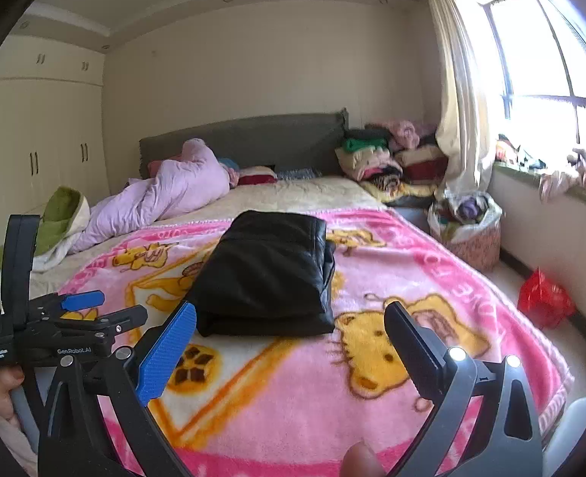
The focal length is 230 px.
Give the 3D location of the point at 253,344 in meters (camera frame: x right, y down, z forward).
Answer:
(-0.053, 0.144, 0.291)

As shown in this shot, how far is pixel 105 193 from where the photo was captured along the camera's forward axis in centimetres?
224.1

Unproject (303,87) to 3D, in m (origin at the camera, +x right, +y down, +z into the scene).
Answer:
(0.112, -1.493, 1.982)

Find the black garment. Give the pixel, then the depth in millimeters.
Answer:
(269, 278), 305 millimeters

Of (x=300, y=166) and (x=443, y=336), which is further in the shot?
(x=300, y=166)

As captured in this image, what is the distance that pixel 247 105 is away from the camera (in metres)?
2.032

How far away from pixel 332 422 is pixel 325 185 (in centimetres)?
142.0

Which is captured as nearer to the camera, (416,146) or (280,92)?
(416,146)

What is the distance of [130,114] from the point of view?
1.951m

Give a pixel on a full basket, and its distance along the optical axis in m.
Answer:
[467,228], 1.111 m

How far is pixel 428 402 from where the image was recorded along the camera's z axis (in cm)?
17.2

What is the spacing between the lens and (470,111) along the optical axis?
113.3cm

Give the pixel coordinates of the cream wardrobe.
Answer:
(44, 149)

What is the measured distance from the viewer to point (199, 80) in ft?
6.239

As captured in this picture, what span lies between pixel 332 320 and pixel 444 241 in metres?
1.282

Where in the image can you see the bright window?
(547,57)

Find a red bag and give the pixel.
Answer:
(543, 298)

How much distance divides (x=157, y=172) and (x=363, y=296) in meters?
1.160

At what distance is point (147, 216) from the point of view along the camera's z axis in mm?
921

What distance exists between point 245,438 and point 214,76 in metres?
2.663

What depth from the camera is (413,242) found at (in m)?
0.542

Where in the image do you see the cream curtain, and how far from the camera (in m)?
(459, 95), 1.133 m

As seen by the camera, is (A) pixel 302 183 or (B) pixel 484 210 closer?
(B) pixel 484 210
